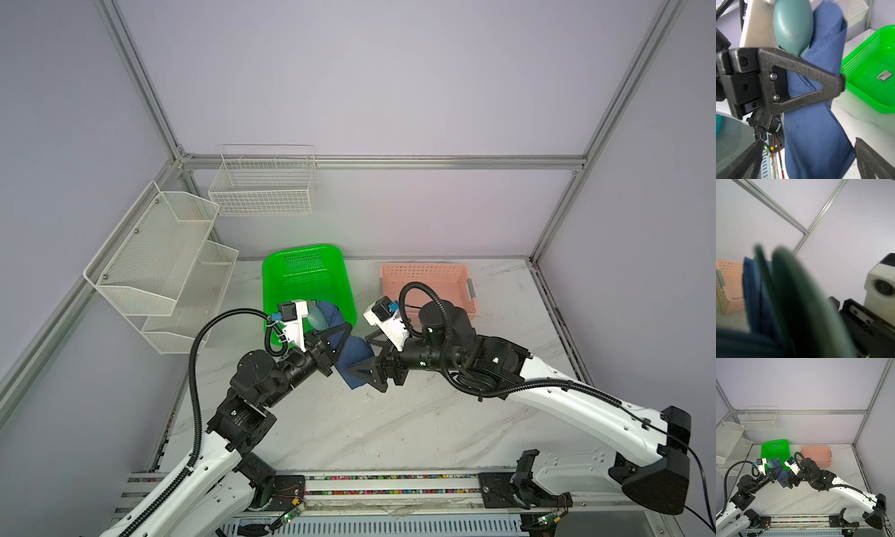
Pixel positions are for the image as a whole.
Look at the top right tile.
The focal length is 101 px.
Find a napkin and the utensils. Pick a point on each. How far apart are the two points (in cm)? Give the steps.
Napkin: pixel (812, 123), depth ≈ 9.6 cm
Utensils: pixel (792, 26), depth ≈ 8.7 cm
Gap across the image ≈ 8.5 cm
Depth gap = 9.6 − 8.7 = 0.9 cm
Distance = √(gap across the image² + depth gap²) = √(8.5² + 0.9²) = 8.5 cm
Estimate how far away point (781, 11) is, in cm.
8.6
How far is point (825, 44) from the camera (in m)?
0.084
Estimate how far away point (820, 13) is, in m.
0.090
